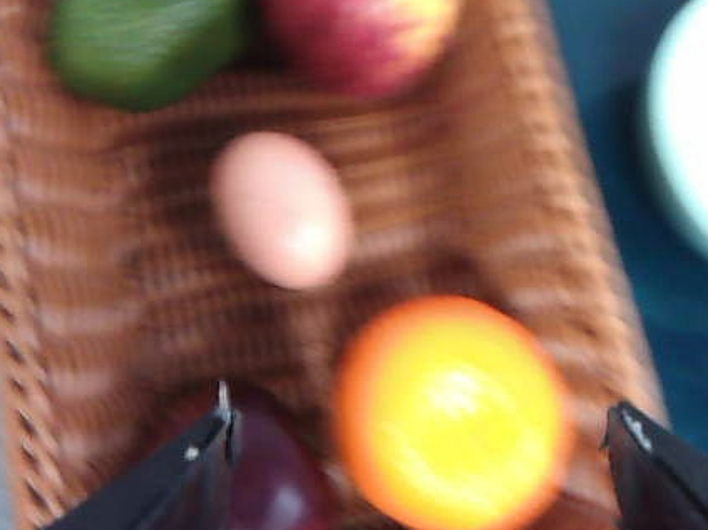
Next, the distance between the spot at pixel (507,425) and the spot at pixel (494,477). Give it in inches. 0.7 in or so.
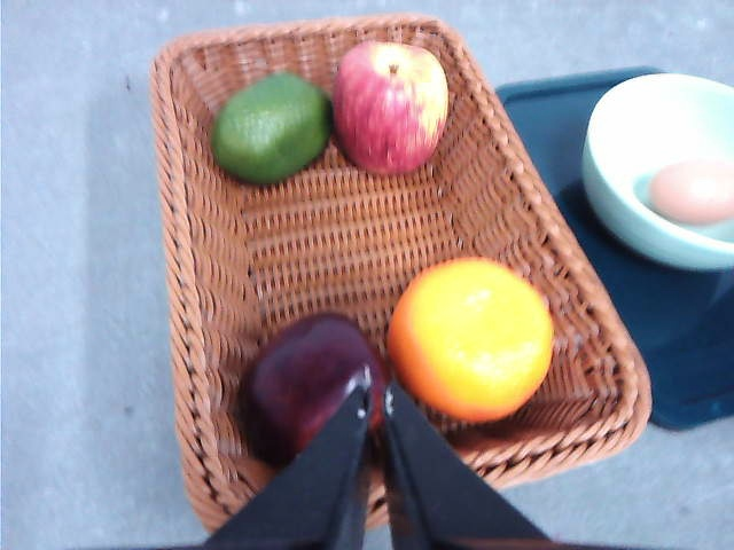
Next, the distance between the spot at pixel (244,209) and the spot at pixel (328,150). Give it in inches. 3.0 in or so.
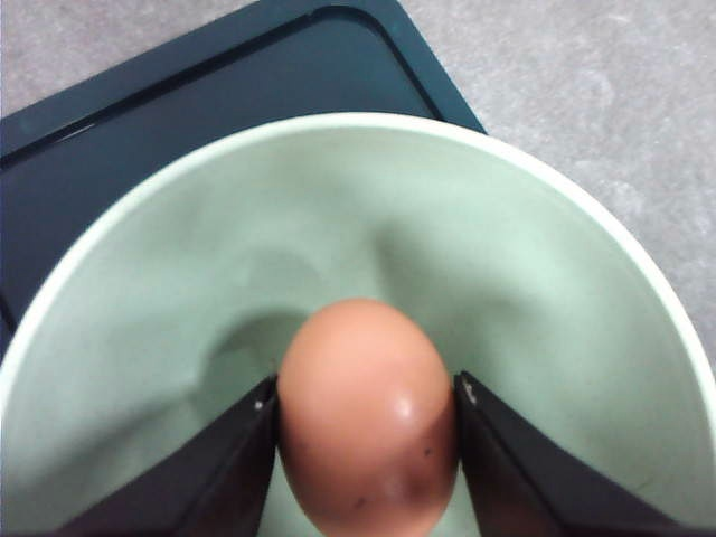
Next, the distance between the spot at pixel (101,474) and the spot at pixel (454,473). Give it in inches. 3.0 in or so.
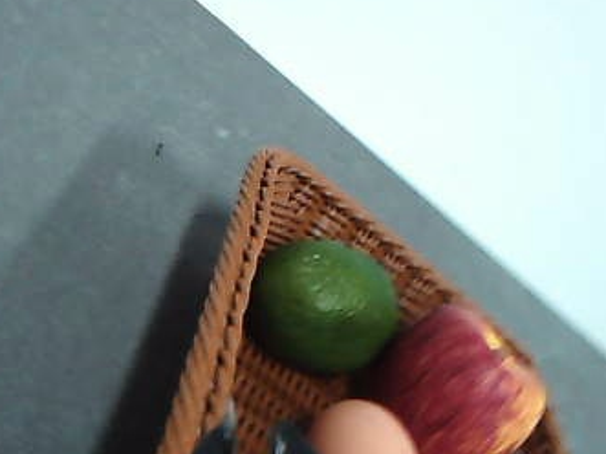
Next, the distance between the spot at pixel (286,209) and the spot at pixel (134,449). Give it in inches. 6.2 in or so.
